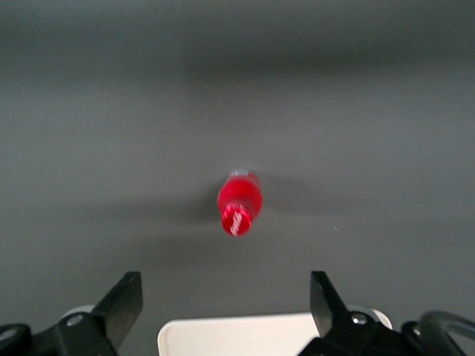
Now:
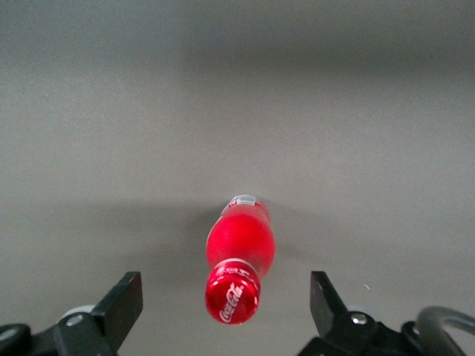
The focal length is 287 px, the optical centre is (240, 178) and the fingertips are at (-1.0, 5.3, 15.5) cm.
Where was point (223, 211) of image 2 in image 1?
[225, 182]
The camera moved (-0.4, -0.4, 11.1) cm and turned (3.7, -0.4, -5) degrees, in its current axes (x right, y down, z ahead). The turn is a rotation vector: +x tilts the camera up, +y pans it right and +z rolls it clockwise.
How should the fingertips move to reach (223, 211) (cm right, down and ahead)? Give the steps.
Same point in image 1: (225, 182)
Lens distortion: small, but there's too little parallax to triangulate reliably
Depth: about 29.3 cm
Right of the camera = (x - centre x) * depth / focal length = (223 - 240) * 29.3 / 287 = -1.7 cm
Down from the camera = (y - centre y) * depth / focal length = (211 - 178) * 29.3 / 287 = 3.4 cm
From the fingertips = (right, down, depth) - fingertips = (-1.7, 3.4, 29.3) - (-1.0, 5.3, 15.5) = (-0.7, -1.9, 13.8) cm
Would the fingertips close on that exact spot? no
